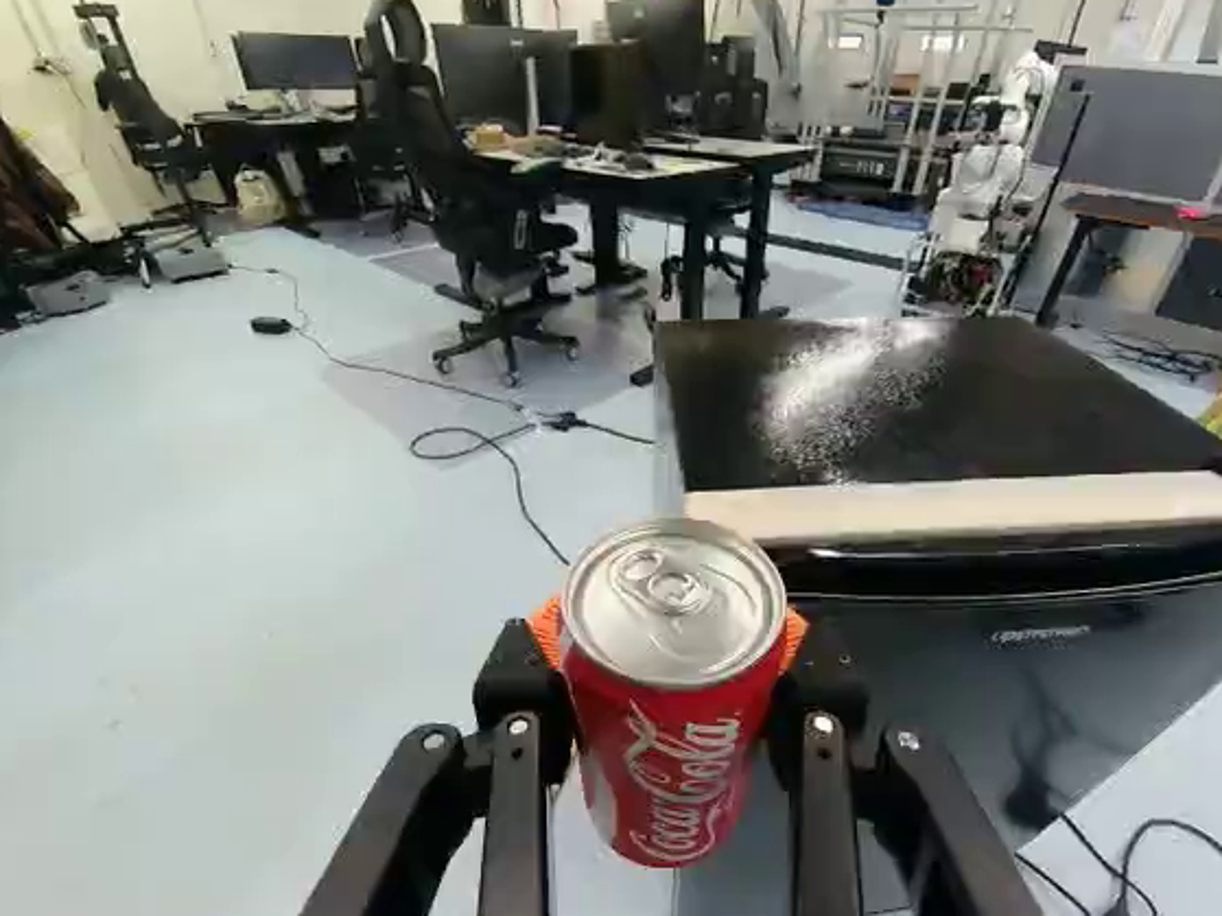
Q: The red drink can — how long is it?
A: I'd say 11.2 cm.
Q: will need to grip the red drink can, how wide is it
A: Around 5.0 cm, I'd say.
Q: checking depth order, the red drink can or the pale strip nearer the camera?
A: The red drink can is closest.
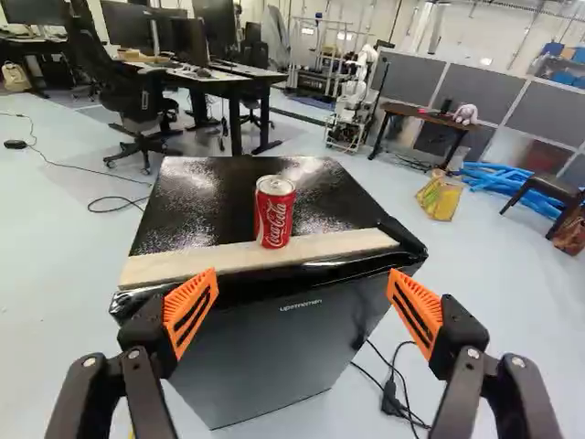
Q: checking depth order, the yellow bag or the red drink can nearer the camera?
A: The red drink can is closest.
